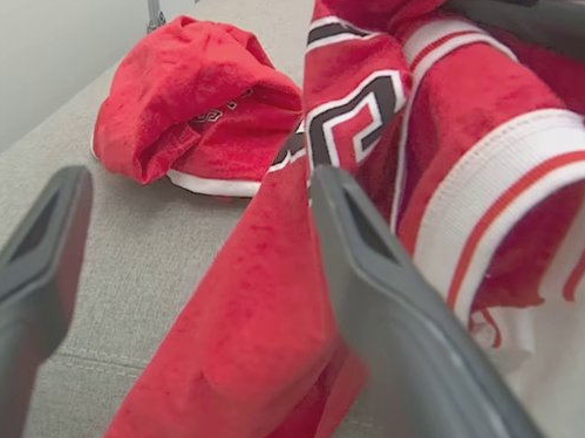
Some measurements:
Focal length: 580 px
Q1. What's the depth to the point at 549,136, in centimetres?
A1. 14.3cm

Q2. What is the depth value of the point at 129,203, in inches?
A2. 15.5in

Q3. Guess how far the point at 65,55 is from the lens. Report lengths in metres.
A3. 1.044m

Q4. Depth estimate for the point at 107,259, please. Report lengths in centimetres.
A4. 35.4cm

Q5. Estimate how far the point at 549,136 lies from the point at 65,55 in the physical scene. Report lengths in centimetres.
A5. 107.3cm

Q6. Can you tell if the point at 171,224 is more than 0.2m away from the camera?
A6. Yes

